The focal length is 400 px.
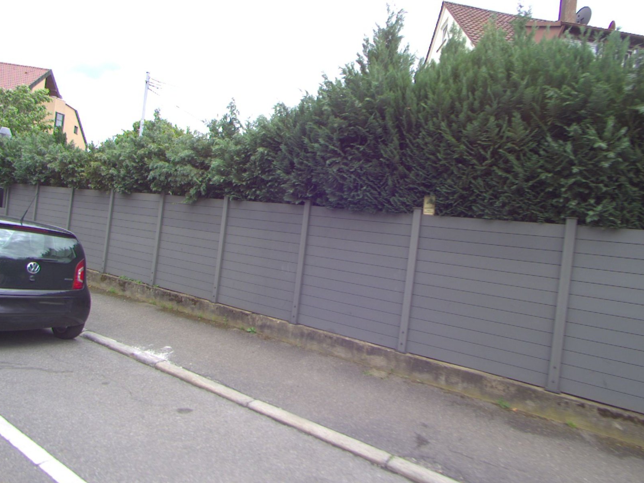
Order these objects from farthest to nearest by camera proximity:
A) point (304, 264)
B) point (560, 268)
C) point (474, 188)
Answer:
point (304, 264) → point (474, 188) → point (560, 268)

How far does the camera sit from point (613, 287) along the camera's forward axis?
412 centimetres

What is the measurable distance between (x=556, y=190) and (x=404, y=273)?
6.67 feet

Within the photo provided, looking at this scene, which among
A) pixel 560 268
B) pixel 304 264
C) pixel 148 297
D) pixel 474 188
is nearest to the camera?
pixel 560 268

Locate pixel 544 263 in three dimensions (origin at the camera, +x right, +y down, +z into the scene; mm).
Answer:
(2559, 246, 4488)

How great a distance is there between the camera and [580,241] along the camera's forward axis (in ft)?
14.1

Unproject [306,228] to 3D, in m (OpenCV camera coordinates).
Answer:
(-0.24, -0.19, 6.20)

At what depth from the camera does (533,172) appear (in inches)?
175

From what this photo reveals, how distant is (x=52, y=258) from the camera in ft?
18.6

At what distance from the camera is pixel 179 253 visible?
25.8 ft

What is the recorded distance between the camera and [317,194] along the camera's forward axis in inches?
246

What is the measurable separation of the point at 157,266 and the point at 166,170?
1.90 meters

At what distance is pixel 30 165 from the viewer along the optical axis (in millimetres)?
10673

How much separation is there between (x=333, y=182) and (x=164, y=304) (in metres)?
4.28

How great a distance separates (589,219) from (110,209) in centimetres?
906

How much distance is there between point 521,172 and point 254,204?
13.8 feet

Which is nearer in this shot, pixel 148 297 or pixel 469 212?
pixel 469 212

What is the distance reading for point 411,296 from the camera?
17.2ft

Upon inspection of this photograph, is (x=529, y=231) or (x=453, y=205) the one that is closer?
(x=529, y=231)

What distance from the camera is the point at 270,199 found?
6.83 meters

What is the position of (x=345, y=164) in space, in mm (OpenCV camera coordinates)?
(336, -1045, 5659)

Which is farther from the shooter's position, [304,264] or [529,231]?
[304,264]

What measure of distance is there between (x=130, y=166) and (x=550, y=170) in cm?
768
